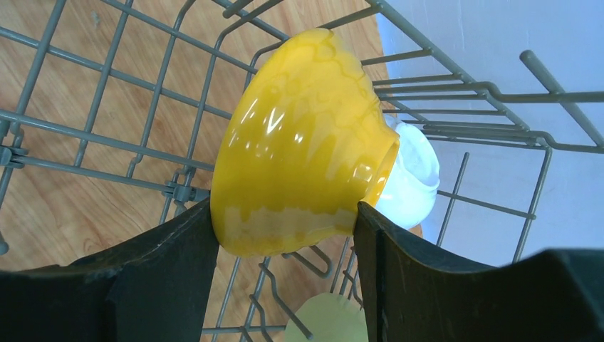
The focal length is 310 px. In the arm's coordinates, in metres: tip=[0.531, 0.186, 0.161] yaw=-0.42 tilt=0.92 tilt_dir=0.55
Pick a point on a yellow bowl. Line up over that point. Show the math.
Yellow bowl: at (309, 147)
Spot straight below the gripper: (286, 206)
Gap right in the image: about -0.007 m, ignoring height (the point only appears right of the landing spot because of the viewpoint)
Gap up in the image: about 0.031 m
Image right, in the arm's axes = (cos(yaw), sin(yaw)) = (cos(-0.42), sin(-0.42)) = (0.913, -0.408)
Image up, in the arm's axes = (-sin(yaw), cos(yaw)) = (0.408, 0.913)
Move = gap right * image right + gap up * image up = -0.007 * (0.913, -0.408) + 0.031 * (0.408, 0.913) = (0.006, 0.031) m
Target = tip + move = (0.531, 0.186) + (0.006, 0.031) = (0.537, 0.217) m
Length of the move = sqrt(0.006^2 + 0.031^2) = 0.032 m
Already lined up (within 0.02 m)? 0.032 >= 0.02, so no
